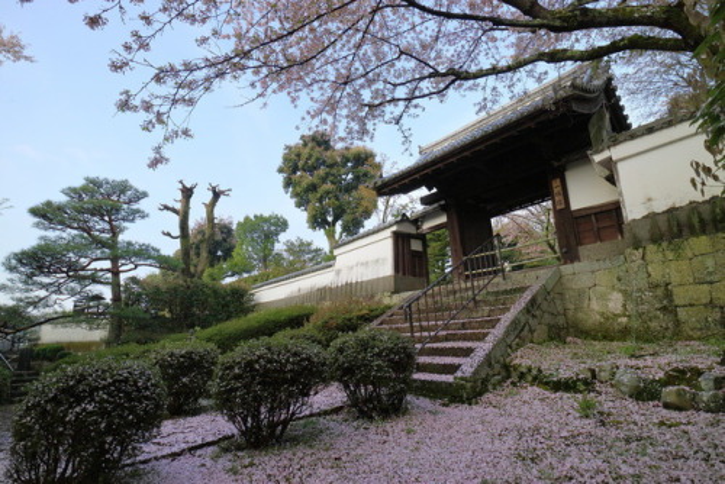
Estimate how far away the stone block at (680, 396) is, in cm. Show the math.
Edge pixels: (660, 398), (696, 398)
Actual span ≈ 35.7 cm
Span in the image = 696 - 660 = 36 px
Focal length ≈ 350 px
Distance = focal length × actual span / span in the image = 350 × 35.7 / 36 = 347.1 cm
